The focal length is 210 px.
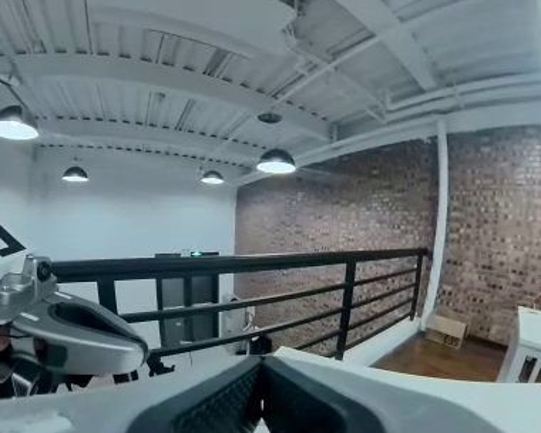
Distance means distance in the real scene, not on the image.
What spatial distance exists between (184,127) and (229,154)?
3.578 feet

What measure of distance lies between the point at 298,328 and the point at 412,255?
2824mm

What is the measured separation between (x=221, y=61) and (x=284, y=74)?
74.5 cm

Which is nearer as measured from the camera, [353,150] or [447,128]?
[447,128]

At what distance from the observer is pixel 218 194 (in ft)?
20.047

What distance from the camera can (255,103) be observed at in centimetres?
272.3

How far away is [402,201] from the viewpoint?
258.6 centimetres

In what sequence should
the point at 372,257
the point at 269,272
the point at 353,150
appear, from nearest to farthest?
the point at 372,257 < the point at 353,150 < the point at 269,272

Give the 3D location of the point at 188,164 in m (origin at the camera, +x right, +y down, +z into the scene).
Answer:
(-2.180, -1.433, 5.577)

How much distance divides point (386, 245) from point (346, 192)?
104.9 centimetres

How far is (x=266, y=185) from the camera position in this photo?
17.152 feet

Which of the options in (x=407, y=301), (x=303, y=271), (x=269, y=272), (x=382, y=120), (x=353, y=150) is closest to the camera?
(x=407, y=301)

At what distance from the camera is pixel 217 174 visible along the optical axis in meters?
4.630

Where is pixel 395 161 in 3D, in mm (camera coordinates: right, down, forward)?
(1673, -773, 2698)

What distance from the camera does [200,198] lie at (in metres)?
5.807

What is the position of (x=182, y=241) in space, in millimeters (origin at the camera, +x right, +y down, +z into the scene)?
(-2367, 640, 5531)

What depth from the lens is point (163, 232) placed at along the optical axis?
5222mm

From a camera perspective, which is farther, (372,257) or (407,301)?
(407,301)

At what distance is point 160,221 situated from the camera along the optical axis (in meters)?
5.186

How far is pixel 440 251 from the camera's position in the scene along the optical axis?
2013 mm

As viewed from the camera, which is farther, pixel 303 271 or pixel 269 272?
pixel 269 272

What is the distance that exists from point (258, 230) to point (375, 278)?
13.060ft

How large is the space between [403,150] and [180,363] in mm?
6045
